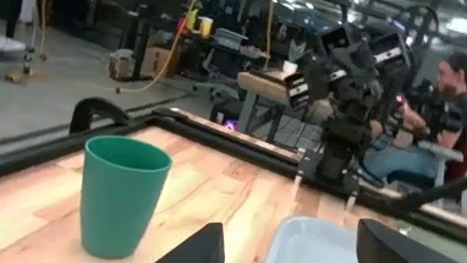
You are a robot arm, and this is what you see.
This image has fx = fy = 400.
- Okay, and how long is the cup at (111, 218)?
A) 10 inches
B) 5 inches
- B) 5 inches
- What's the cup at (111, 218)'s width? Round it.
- 3 inches
